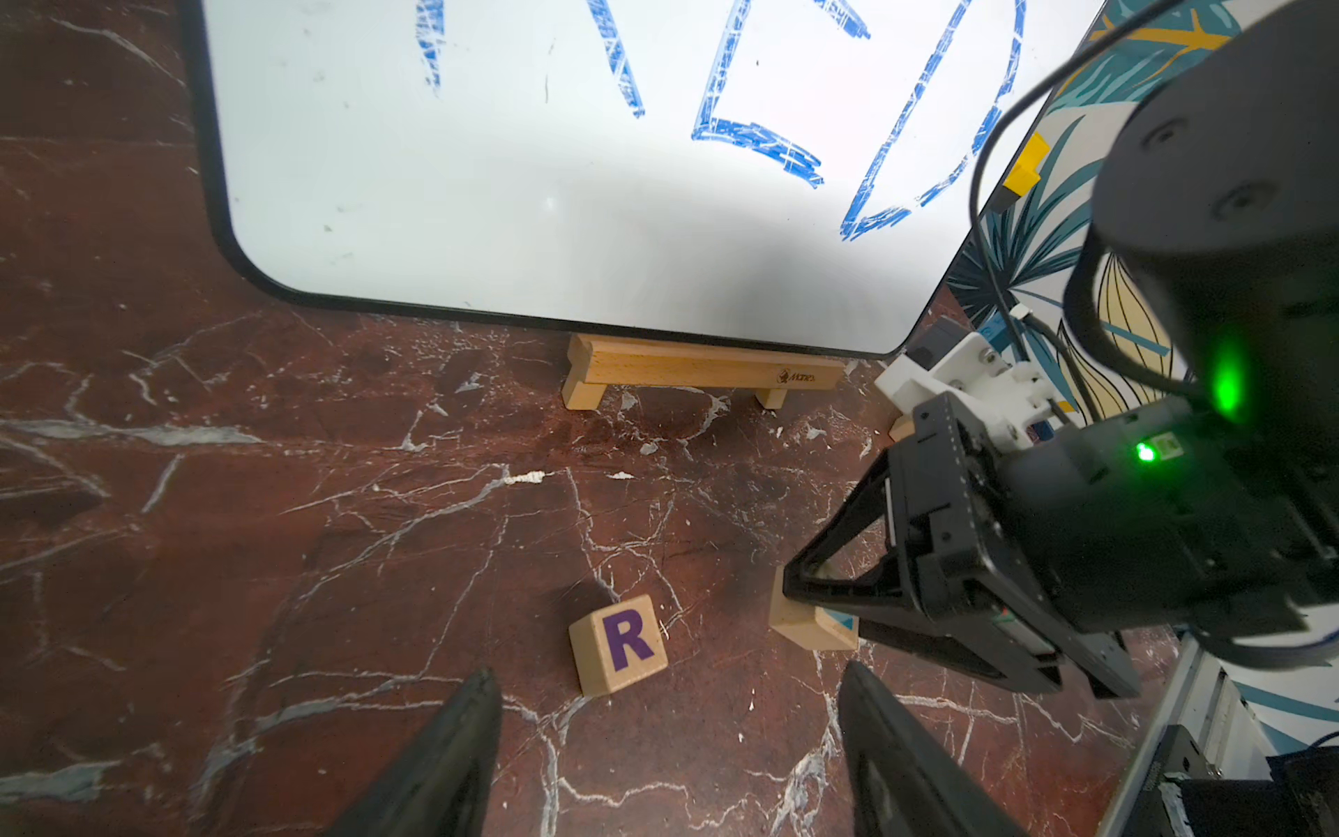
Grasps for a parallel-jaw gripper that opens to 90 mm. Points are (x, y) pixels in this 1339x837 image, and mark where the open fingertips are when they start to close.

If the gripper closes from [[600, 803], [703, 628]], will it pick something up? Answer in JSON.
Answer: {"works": false, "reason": "slips"}

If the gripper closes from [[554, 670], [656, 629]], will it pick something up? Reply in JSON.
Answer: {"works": true}

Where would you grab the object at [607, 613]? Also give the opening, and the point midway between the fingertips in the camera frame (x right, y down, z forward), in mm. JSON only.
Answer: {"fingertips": [[596, 580], [632, 720]], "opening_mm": 58, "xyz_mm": [-25, 99, 214]}

